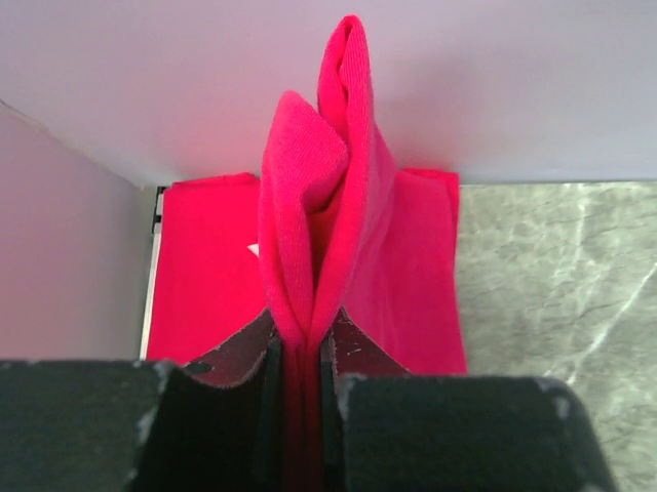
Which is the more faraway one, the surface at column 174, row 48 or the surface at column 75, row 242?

The surface at column 75, row 242

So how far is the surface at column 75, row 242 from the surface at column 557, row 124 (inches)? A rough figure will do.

~14 inches

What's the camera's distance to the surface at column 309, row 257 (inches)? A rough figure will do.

~4 inches

